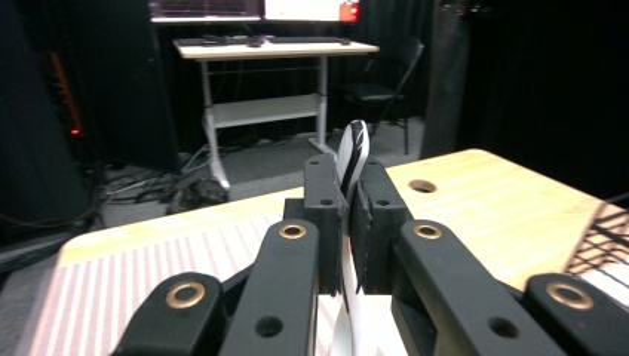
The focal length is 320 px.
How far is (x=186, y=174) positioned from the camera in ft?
6.472

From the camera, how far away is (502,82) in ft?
4.493

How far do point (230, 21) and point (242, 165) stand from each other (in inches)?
34.77

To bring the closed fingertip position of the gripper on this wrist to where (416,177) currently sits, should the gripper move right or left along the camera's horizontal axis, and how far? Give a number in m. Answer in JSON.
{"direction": "right", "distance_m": 0.181}

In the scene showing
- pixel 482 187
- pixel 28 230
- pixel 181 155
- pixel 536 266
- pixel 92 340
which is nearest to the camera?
pixel 92 340

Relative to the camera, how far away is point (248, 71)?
6.539 feet

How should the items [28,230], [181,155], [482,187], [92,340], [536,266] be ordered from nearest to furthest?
[92,340] → [536,266] → [482,187] → [28,230] → [181,155]

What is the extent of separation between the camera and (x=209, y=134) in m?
1.975

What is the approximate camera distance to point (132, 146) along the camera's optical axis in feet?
5.918

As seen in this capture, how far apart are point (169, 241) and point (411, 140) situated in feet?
7.463

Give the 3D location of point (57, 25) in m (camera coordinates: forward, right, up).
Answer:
(1.585, -1.276, 0.756)

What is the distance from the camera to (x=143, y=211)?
1.640 m

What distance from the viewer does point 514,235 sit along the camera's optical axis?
0.457 m

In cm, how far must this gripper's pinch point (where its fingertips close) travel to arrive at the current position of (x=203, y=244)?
36.3

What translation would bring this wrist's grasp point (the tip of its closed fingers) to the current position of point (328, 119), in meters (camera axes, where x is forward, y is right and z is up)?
(2.360, 0.098, 0.453)

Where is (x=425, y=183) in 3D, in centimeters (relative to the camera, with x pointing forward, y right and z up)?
(58.6, 20.1, -0.9)

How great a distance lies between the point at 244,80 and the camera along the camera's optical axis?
2.078 metres

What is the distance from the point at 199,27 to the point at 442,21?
1.360 m

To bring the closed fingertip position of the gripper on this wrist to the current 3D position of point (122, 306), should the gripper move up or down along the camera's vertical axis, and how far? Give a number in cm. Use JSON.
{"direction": "down", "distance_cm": 13.3}

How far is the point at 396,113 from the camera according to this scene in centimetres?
258.0

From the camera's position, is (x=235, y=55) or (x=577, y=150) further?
(x=235, y=55)

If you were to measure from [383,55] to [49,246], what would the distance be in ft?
7.102

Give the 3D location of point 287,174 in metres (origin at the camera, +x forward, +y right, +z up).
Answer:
(1.969, -0.167, 0.024)

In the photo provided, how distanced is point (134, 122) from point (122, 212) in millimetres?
481

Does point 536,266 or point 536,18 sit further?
point 536,18

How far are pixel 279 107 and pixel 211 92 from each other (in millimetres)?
434
